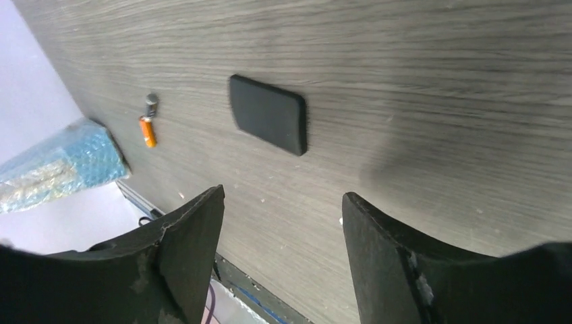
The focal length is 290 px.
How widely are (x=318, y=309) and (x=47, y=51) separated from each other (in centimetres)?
57.0

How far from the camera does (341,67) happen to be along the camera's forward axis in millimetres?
127

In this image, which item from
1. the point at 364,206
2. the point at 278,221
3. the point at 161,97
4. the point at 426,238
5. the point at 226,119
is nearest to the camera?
the point at 426,238

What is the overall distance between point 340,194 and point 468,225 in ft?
0.220

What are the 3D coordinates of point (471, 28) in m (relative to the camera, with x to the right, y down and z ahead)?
(0.057, -0.042, 0.089)

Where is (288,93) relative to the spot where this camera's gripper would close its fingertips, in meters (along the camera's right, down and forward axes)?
(0.003, -0.053, 0.004)

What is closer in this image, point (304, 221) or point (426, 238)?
point (426, 238)

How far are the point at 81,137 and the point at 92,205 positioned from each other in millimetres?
304

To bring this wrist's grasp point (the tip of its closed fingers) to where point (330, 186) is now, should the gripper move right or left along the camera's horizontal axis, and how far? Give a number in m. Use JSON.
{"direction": "right", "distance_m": 0.029}

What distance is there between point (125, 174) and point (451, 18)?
553mm

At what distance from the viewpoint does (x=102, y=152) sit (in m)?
0.477

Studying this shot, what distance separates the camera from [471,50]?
9.2cm

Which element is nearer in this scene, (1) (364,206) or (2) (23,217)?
(1) (364,206)

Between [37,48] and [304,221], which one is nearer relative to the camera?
[304,221]

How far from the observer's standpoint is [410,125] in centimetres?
12.0

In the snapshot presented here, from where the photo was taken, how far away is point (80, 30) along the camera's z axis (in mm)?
321

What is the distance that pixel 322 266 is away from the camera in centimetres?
23.6

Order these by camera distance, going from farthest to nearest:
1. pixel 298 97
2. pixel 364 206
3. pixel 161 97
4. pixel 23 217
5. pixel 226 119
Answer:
pixel 23 217, pixel 161 97, pixel 226 119, pixel 298 97, pixel 364 206

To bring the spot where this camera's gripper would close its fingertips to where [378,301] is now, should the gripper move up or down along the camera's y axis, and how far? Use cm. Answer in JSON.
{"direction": "down", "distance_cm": 2.6}

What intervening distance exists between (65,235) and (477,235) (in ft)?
2.669

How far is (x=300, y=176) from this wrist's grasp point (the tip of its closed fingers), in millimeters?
43

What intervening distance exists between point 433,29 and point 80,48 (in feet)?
1.342

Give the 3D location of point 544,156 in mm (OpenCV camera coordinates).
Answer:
(84, -2, 94)

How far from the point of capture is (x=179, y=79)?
228mm

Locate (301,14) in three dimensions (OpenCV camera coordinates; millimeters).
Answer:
(6, -65, 126)

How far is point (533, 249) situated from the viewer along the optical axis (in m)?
0.039

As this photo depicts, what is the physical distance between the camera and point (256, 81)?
0.552 ft
